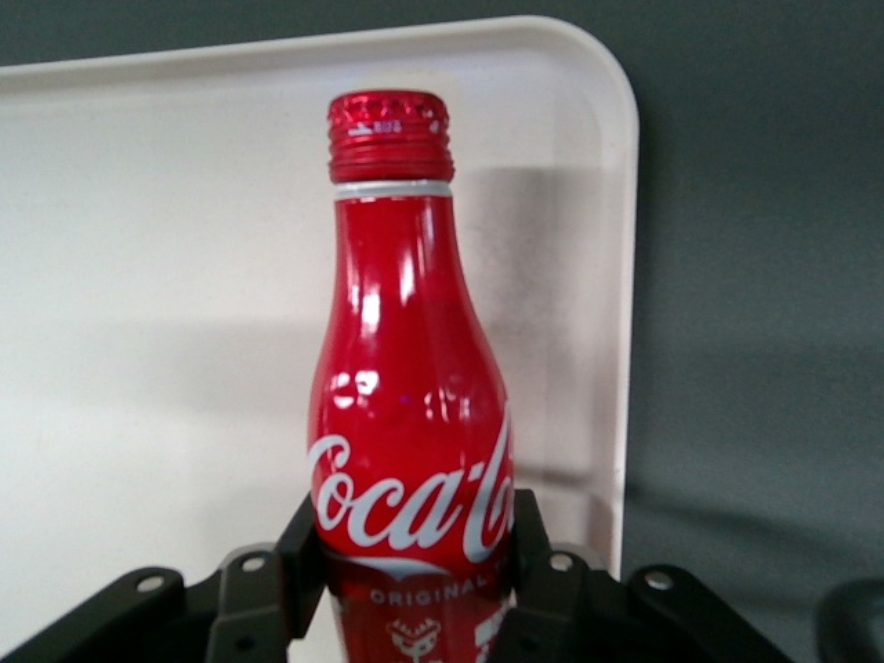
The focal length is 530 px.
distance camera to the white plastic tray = 8.3 inches
